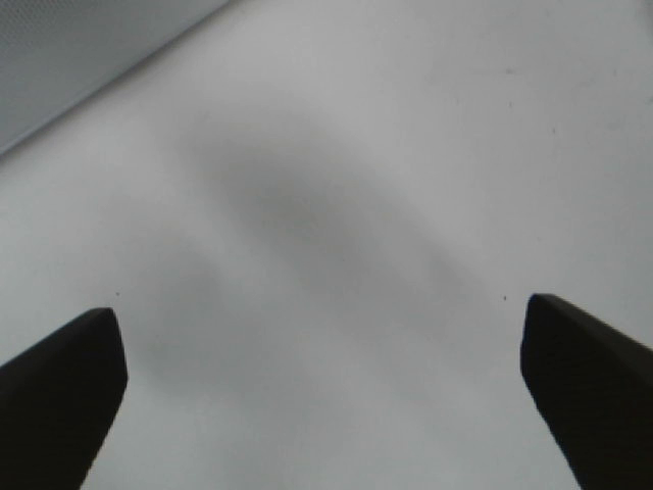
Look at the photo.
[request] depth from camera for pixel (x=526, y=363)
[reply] 121 millimeters
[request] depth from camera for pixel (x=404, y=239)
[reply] 258 millimeters
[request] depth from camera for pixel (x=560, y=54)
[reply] 288 millimeters
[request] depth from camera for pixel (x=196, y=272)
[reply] 243 millimeters
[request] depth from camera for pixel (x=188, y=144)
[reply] 254 millimeters
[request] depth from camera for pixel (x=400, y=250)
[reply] 256 millimeters
